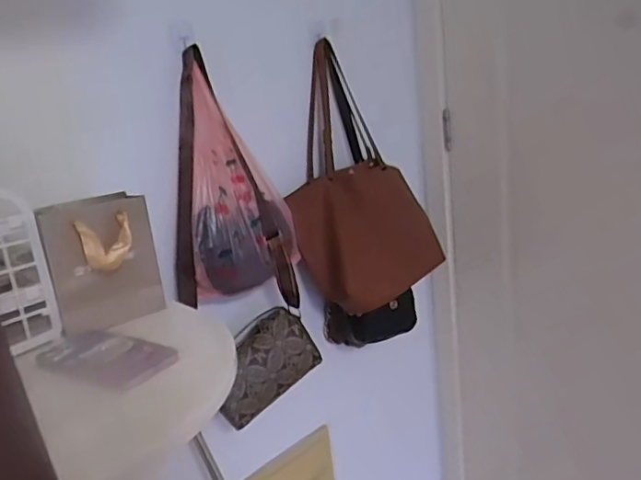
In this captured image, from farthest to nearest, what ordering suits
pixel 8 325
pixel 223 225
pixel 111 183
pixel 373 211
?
pixel 373 211 > pixel 111 183 > pixel 223 225 > pixel 8 325

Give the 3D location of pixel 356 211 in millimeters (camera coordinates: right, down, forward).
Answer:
(83, -64, 1241)

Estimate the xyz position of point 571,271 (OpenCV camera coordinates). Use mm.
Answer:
(596, 75, 1299)

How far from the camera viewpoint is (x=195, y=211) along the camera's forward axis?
0.998 m

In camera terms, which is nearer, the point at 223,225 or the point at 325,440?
the point at 223,225

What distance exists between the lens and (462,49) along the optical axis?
4.803ft

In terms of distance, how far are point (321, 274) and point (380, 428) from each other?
0.837m

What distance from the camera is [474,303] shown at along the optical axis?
62.06 inches

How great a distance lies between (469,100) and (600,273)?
0.554 m

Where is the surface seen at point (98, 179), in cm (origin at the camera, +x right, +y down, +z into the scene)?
(-44.6, -12.1, 109.8)

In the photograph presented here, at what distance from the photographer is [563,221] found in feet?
4.195

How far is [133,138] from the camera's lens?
1.107 m

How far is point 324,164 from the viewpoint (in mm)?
1298

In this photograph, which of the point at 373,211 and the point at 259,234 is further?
the point at 373,211

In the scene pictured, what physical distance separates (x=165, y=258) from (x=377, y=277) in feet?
1.503

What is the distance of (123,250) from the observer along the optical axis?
0.684 meters

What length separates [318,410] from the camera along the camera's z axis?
1.860m

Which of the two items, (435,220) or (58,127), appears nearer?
(58,127)

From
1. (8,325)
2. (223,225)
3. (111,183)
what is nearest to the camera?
(8,325)

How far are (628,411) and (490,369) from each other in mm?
374

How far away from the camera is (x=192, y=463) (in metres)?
1.136

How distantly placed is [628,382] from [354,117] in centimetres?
90.3

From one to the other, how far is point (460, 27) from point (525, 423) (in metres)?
1.113
